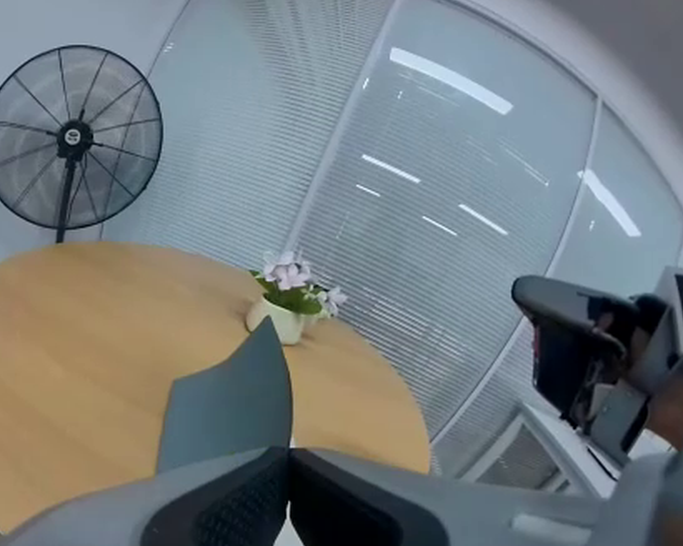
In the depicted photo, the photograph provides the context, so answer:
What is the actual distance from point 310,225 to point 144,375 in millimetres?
925

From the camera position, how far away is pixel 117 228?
41.70 inches

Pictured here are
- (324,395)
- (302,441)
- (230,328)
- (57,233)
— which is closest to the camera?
(302,441)

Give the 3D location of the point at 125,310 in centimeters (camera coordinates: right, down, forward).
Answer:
(-36.3, 5.0, 32.5)

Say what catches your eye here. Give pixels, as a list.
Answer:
- cover (232, 407)
- standing fan (74, 137)

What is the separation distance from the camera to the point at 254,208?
1073 millimetres

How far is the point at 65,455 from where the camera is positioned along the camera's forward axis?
0.09 meters

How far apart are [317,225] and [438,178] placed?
1.810 feet

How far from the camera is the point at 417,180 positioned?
1072mm

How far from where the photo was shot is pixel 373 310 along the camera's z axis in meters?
1.12

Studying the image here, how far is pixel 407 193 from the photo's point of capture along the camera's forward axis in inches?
42.39

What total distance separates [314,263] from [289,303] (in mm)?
613

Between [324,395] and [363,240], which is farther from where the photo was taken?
[363,240]

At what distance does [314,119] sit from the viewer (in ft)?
3.41

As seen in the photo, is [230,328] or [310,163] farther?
[310,163]

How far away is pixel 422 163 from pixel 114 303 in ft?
3.80

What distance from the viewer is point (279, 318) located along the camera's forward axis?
0.48m

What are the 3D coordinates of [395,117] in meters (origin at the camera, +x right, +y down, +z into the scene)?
(0.248, -0.665, 1.044)
